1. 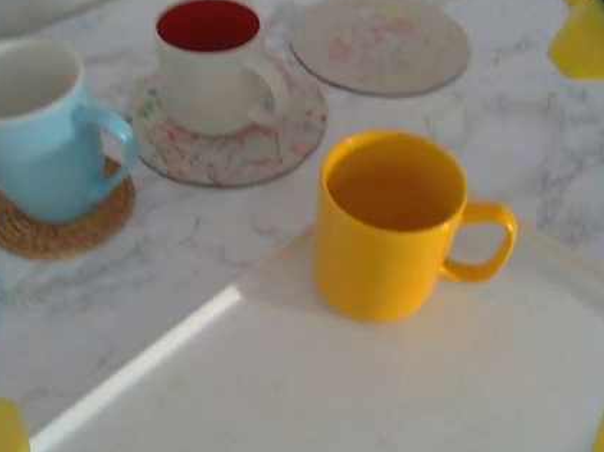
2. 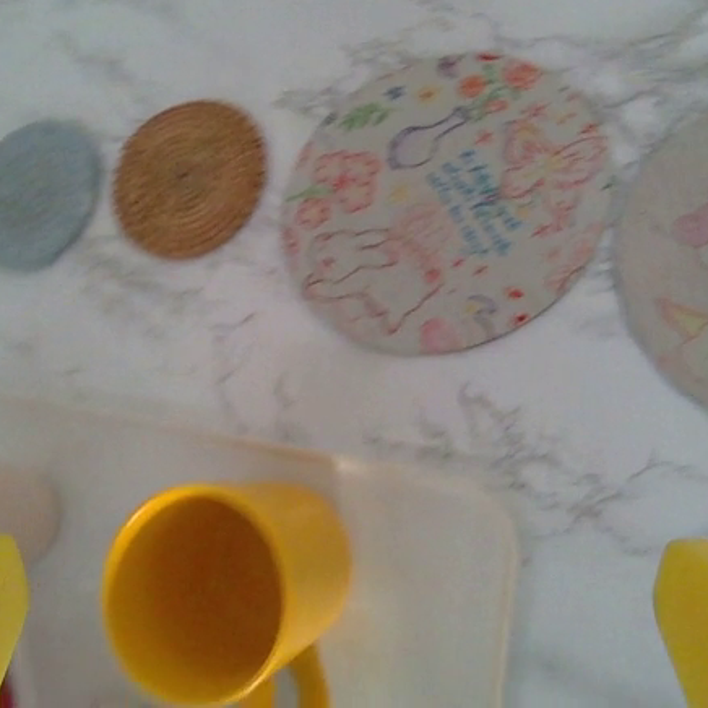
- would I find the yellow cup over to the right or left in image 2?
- Left.
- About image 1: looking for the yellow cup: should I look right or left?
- Right.
